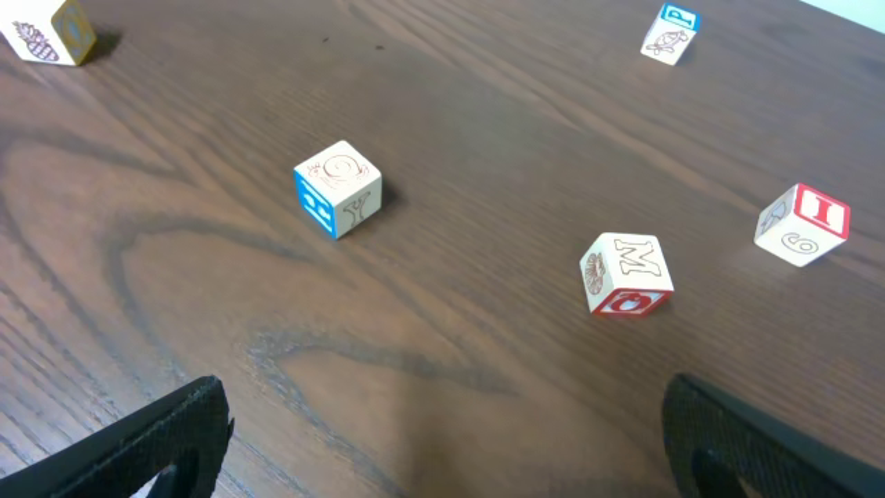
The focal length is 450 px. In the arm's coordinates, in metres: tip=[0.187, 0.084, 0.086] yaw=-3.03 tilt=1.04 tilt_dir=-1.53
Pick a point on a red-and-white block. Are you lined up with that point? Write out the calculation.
Red-and-white block: at (628, 284)
Where the gripper would land if lowered straight down: (407, 476)
Gap right in the image ≈ 0.093 m
Gap up in the image ≈ 0.077 m
Image right, in the arm's axes = (cos(yaw), sin(yaw)) = (cos(-3.03), sin(-3.03)) = (-0.994, -0.111)
Image up, in the arm's axes = (-sin(yaw), cos(yaw)) = (0.111, -0.994)
Move = gap right × image right + gap up × image up = 0.093 × (-0.994, -0.111) + 0.077 × (0.111, -0.994) = (-0.084, -0.087) m
Target = tip + move = (0.187, 0.084) + (-0.084, -0.087) = (0.103, -0.003) m
Distance to move = √((-0.084)² + (-0.087)²) = 0.121 m
Lined up (within 0.02 m)? 0.121 ≥ 0.02, so no
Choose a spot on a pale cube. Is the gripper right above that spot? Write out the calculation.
Pale cube: at (336, 177)
Where the gripper would land if lowered straight down: (407, 476)
Gap right in the image ≈ -0.042 m
Gap up in the image ≈ 0.120 m
Image right, in the arm's axes = (cos(yaw), sin(yaw)) = (cos(-3.03), sin(-3.03)) = (-0.994, -0.111)
Image up, in the arm's axes = (-sin(yaw), cos(yaw)) = (0.111, -0.994)
Move = gap right × image right + gap up × image up = -0.042 × (-0.994, -0.111) + 0.120 × (0.111, -0.994) = (0.055, -0.115) m
Target = tip + move = (0.187, 0.084) + (0.055, -0.115) = (0.242, -0.031) m
Distance to move = √(0.055² + (-0.115)²) = 0.127 m
Lined up (within 0.02 m)? 0.127 ≥ 0.02, so no
